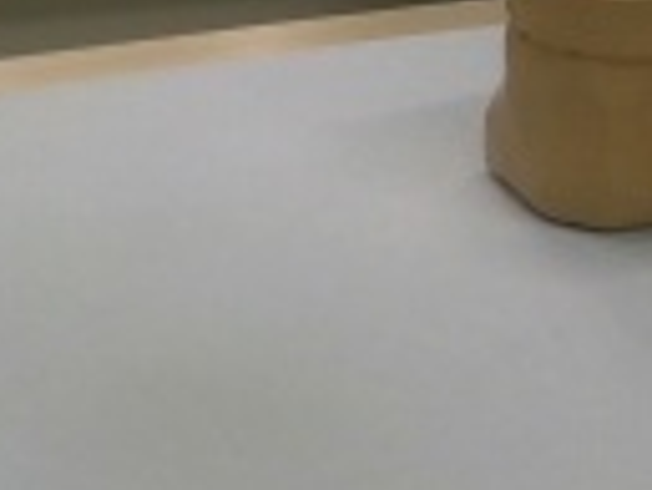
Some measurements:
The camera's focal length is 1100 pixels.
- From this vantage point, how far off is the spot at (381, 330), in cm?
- Roughly 30cm from the viewpoint.
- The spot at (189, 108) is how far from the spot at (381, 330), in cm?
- Close to 17cm.
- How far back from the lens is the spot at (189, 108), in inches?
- Maybe 17in.
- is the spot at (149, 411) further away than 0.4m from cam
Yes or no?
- No
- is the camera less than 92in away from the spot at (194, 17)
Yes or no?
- Yes
